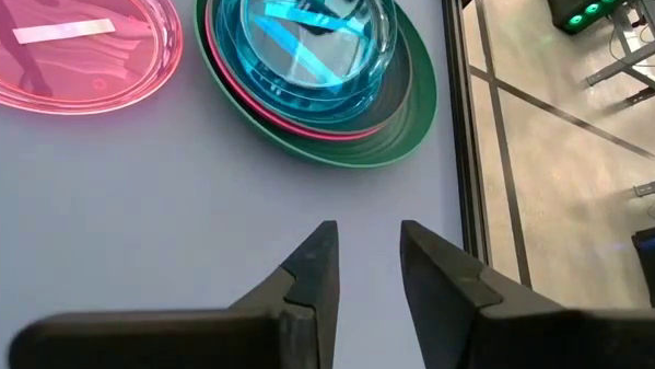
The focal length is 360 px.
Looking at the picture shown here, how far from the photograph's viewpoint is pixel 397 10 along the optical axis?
393mm

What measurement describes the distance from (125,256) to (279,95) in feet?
0.563

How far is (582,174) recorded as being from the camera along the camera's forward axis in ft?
6.914

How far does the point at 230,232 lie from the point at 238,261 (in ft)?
0.076

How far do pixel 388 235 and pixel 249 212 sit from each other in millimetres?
136

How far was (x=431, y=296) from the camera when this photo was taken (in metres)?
0.079

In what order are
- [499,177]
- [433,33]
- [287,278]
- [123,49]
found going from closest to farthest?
[287,278] < [123,49] < [433,33] < [499,177]

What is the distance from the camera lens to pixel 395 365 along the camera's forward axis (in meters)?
0.300

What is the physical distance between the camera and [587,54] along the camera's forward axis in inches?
109.53

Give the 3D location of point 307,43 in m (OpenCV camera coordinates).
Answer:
(-0.018, -0.131, 0.331)

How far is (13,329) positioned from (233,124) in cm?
19.8

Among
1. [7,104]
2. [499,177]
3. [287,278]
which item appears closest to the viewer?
[287,278]

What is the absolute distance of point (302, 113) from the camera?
1.024ft

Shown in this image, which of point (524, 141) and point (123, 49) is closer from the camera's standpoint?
point (123, 49)

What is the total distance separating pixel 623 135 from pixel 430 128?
301.0 cm

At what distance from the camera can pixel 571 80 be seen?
2485 millimetres

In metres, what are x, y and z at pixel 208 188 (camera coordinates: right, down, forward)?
(-0.094, 0.003, 0.282)

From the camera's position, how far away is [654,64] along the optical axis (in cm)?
263.4

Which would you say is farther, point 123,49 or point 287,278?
point 123,49

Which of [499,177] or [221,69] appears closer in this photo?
[221,69]

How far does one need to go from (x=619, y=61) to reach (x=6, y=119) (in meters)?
3.454

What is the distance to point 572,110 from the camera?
2336 mm

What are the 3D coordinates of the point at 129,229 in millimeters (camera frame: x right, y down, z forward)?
(-138, 31, 248)
